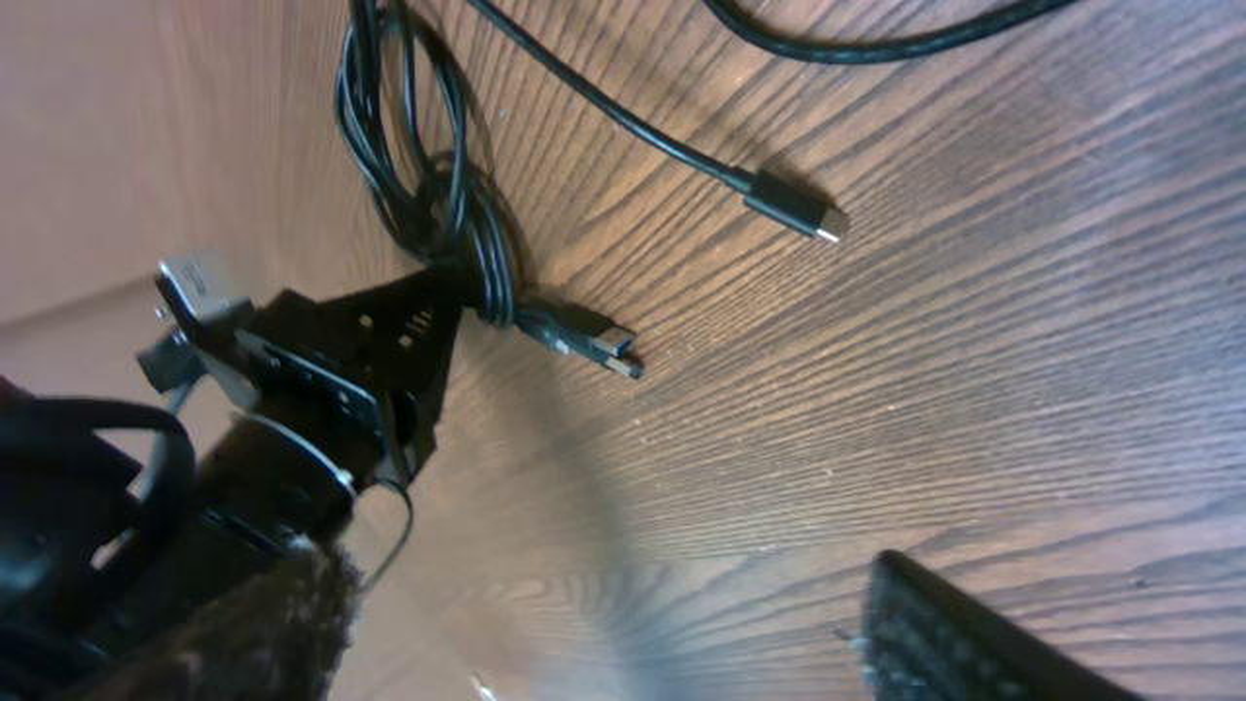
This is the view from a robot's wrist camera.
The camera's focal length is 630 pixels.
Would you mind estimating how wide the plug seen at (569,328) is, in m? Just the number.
0.021
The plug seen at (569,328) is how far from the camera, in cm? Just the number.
29.3
